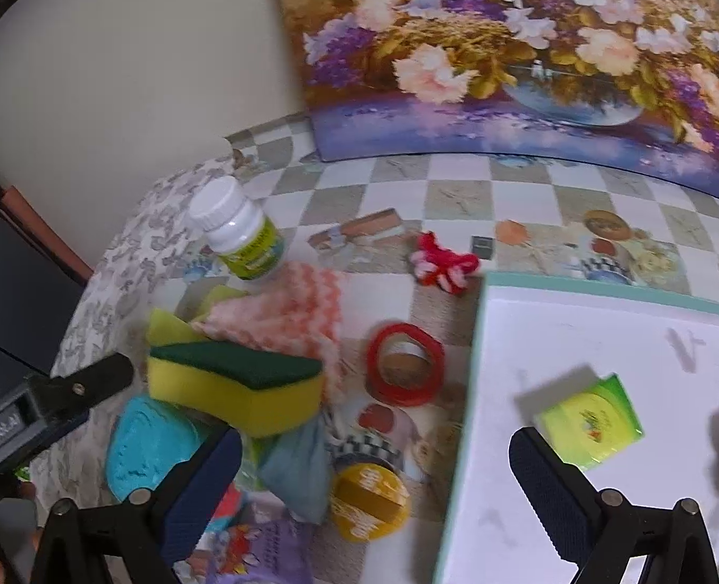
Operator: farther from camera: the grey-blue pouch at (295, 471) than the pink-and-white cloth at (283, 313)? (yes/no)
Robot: No.
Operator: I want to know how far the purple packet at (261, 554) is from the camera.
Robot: 14.6 cm.
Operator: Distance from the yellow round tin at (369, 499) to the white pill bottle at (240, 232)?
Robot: 22.3 cm.
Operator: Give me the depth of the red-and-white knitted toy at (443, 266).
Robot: 23.8 cm.
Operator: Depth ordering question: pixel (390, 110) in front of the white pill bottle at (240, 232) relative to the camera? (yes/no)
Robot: No.
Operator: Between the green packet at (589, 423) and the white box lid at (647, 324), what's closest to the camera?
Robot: The green packet.
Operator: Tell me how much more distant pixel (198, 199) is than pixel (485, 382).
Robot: 4.9 cm.
